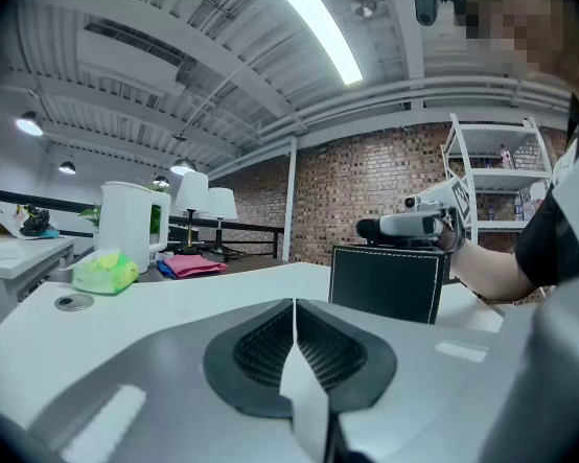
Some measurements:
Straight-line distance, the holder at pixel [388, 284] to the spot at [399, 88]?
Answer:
2.40 m
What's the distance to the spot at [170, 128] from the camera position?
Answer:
2.16 m
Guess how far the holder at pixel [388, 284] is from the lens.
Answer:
0.16 m
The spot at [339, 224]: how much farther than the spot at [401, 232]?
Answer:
1.87 m
